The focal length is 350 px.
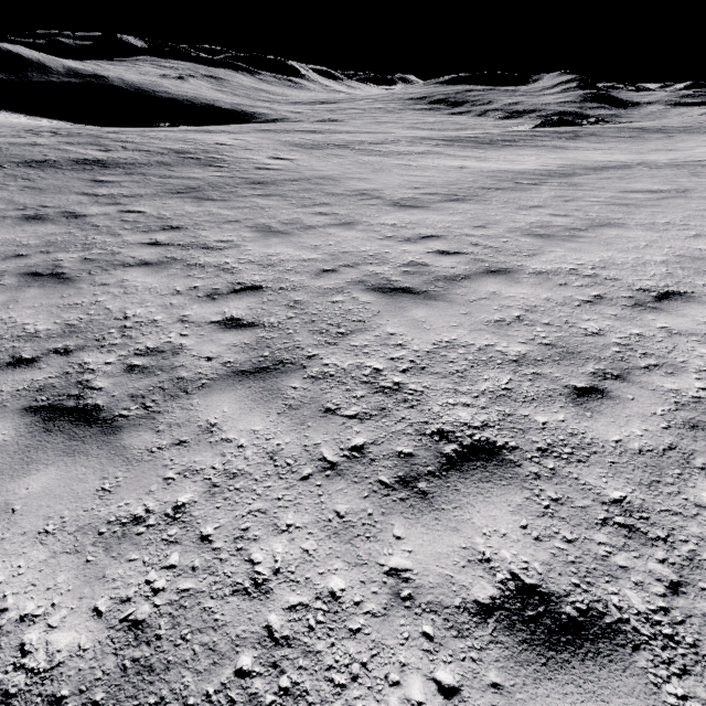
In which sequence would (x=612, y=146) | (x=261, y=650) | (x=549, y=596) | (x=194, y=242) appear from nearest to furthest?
(x=261, y=650), (x=549, y=596), (x=194, y=242), (x=612, y=146)

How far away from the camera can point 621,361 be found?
3518 mm

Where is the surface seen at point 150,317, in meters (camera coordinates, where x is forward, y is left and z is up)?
(4.75, 2.73, 0.48)

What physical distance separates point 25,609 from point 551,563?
2.94m

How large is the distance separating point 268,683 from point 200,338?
138 inches

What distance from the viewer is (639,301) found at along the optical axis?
4.56 metres

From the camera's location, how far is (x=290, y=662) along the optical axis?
1701 millimetres

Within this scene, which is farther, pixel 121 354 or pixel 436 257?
pixel 436 257

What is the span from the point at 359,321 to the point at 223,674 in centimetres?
354

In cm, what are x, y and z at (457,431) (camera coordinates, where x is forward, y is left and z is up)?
(286, -85, -64)

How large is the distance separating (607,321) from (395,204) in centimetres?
735

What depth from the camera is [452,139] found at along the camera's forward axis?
92.0 ft

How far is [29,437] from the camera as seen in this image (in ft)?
9.99

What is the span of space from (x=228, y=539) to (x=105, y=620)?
686mm

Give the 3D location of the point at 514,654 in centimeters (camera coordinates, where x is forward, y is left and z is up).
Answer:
(168, -77, -144)

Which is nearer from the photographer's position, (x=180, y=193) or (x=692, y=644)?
(x=692, y=644)

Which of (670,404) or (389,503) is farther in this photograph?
(670,404)

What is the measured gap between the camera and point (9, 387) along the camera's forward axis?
3.56 meters

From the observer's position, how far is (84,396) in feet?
11.3

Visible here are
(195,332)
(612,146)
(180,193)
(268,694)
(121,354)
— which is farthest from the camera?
(612,146)

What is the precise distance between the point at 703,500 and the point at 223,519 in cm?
310

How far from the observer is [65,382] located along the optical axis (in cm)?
363

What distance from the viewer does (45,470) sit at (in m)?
2.77
